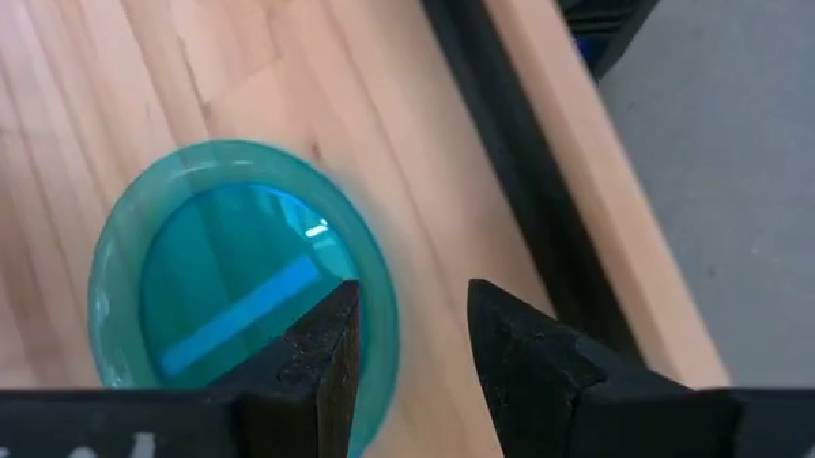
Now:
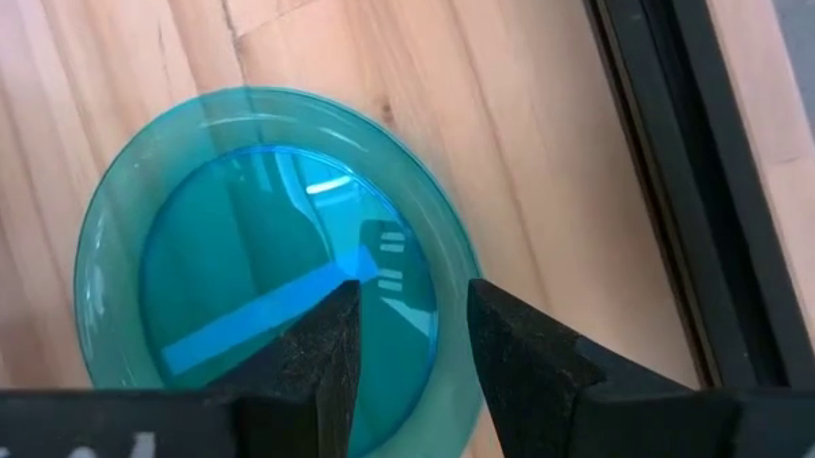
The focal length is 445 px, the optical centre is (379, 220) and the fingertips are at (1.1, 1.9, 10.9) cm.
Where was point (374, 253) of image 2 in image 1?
[317, 265]
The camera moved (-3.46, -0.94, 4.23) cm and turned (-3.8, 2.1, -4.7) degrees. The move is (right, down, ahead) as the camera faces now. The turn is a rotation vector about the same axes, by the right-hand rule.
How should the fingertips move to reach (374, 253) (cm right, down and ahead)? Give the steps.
In image 1: (317, 265)
Lens distortion: small
With the camera's turn undone = (317, 265) rotated by (3.8, -2.1, 4.7) degrees = (298, 230)
Disparity in x = 298 - 374 = -76 px
Pixels from centre = 298 - 379 = -81 px
Depth = (focal length · move right - pixels from centre · move ahead) / disparity = (445 · (-3.46) - (-81) · 4.23) / (-76) = (-1539.7 - (-342.63)) / (-76) = -1197.07 / (-76) = 15.8 cm
Right of the camera = (x - centre x) · depth / focal length = (374 - 379) · 15.8 / 445 = -0.2 cm
Down from the camera = (y - centre y) · depth / focal length = (253 - 220) · 15.8 / 445 = 1.2 cm
Offset = (right, down, depth) - fingertips = (-0.2, 1.2, 15.8) - (1.1, 1.9, 10.9) = (-1.3, -0.7, 4.9) cm
Is that point where the fingertips would close? no
